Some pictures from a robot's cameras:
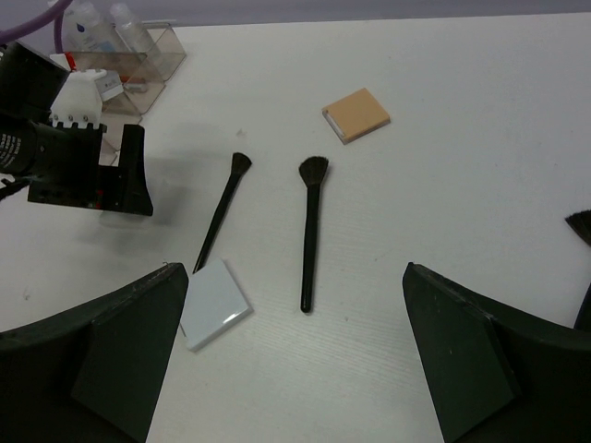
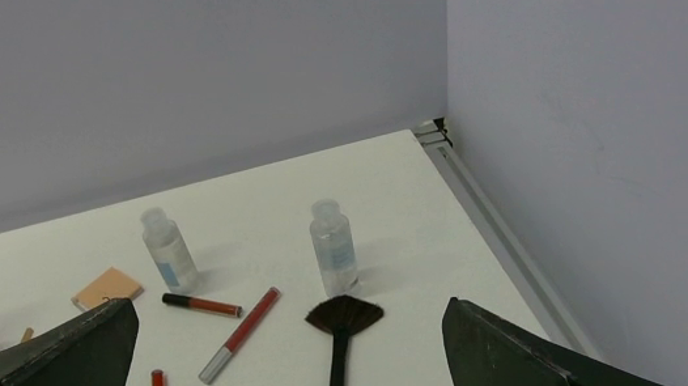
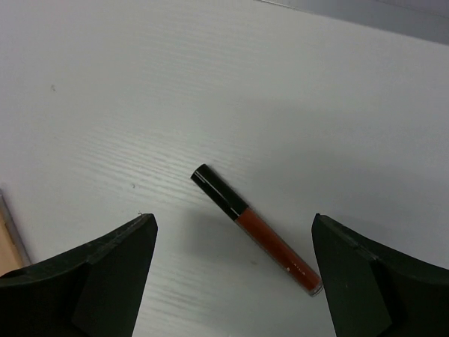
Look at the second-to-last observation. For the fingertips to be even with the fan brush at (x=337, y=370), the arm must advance 0.141 m.
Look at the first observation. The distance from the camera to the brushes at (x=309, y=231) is 0.398 m.
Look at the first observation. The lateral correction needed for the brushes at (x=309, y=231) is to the right.
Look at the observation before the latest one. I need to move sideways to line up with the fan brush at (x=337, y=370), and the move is 0.047 m to the right.
